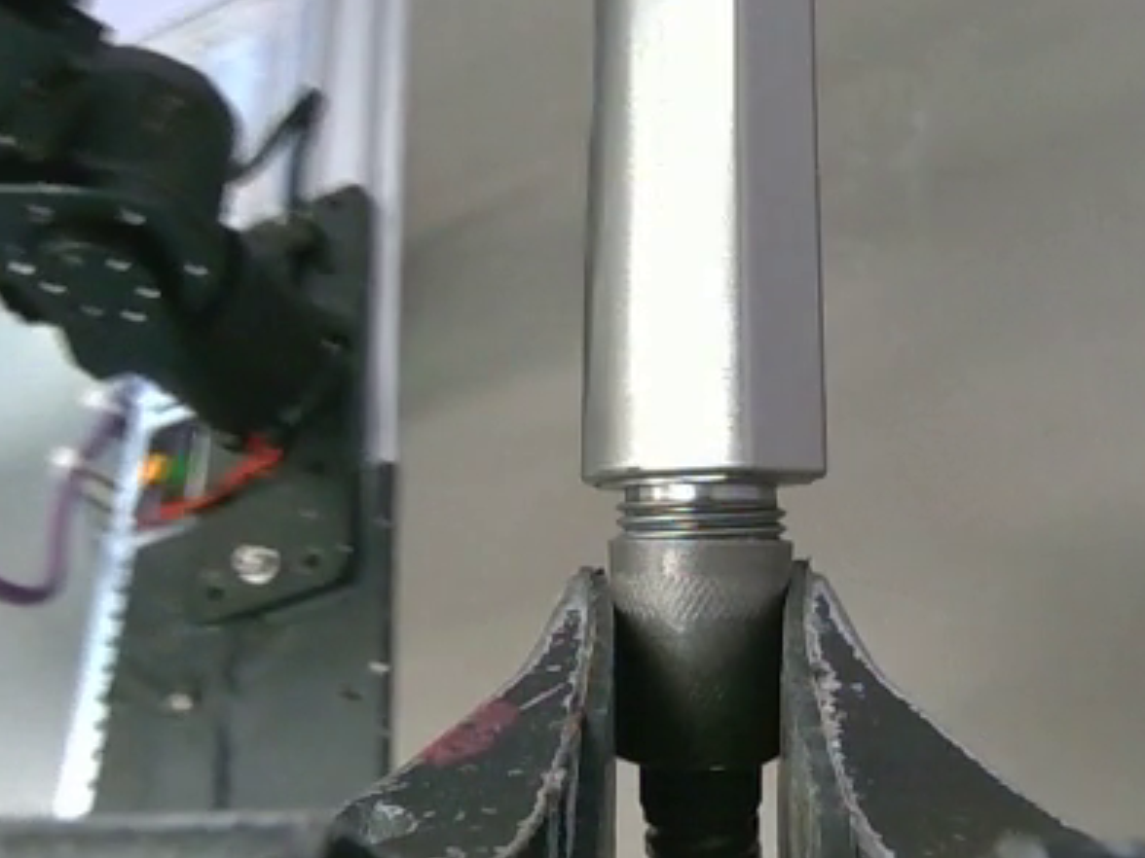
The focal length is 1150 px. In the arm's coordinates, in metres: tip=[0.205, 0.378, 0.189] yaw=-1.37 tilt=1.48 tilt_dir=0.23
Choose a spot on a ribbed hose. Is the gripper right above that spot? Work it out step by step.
Ribbed hose: at (702, 815)
Going straight down, the gripper lands at: (716, 602)
Offset right in the image ≈ 0.003 m
Offset up in the image ≈ -0.030 m
Image right, in the arm's axes = (cos(yaw), sin(yaw)) = (cos(-1.37), sin(-1.37)) = (0.199, -0.980)
Image up, in the arm's axes = (-sin(yaw), cos(yaw)) = (0.980, 0.199)
Move = offset right × image right + offset up × image up = 0.003 × (0.199, -0.980) + (-0.030) × (0.980, 0.199) = (-0.029, -0.009) m
Target = tip + move = (0.205, 0.378) + (-0.029, -0.009) = (0.176, 0.369) m
Distance to move = √((-0.029)² + (-0.009)²) = 0.030 m
Lined up (within 0.02 m)? 0.030 ≥ 0.02, so no
